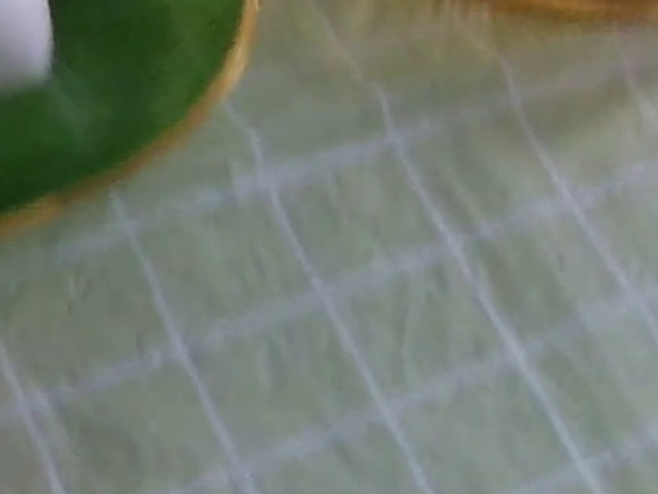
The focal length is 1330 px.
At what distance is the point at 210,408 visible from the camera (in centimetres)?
38.3

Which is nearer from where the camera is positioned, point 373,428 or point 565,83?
point 373,428

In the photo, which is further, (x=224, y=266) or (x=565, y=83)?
(x=565, y=83)

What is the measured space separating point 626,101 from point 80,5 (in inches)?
7.48

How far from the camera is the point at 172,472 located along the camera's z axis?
371mm

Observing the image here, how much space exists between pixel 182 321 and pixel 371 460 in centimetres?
6.9

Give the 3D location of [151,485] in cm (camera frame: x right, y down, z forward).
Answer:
(-4.9, 6.6, 36.8)

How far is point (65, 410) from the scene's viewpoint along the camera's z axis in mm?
375

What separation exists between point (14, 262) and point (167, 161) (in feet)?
0.189

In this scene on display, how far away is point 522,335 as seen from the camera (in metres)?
0.415

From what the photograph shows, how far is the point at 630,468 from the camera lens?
0.399 m

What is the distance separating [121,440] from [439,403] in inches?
3.74

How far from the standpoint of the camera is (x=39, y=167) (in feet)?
1.311

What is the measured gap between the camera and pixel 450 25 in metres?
0.471

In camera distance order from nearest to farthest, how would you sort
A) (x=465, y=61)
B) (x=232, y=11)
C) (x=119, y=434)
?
1. (x=119, y=434)
2. (x=232, y=11)
3. (x=465, y=61)

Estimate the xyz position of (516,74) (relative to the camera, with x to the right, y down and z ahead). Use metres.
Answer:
(0.065, -0.060, 0.466)

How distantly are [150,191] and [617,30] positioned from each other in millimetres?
186

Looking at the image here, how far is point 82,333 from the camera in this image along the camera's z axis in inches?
15.24

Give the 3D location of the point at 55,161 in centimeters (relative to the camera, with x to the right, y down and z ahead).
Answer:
(-8.0, -2.5, 39.7)

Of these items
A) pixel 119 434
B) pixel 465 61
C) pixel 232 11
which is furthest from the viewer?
pixel 465 61

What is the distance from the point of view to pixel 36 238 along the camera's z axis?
39.9cm

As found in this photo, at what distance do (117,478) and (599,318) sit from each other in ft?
0.527

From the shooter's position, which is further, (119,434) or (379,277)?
(379,277)
